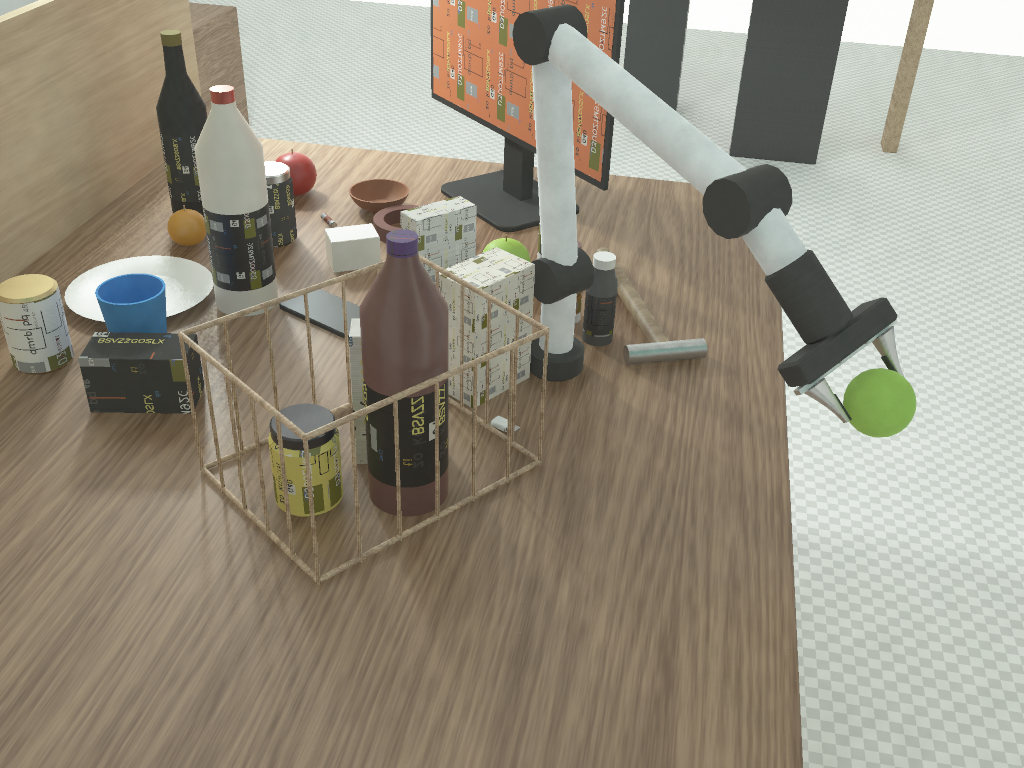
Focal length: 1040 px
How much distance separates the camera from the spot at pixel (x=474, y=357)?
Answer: 1.26 m or so.
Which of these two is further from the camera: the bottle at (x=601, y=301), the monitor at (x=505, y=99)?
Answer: Looks like the monitor.
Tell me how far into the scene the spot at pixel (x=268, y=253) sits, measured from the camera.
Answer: I'd estimate 1.45 m.
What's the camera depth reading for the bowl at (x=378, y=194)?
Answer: The camera is 1.82 m from the bowl at (x=378, y=194).
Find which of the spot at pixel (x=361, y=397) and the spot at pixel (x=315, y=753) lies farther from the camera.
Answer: Looks like the spot at pixel (x=361, y=397).
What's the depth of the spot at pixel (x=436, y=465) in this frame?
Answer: I'd estimate 1.08 m.
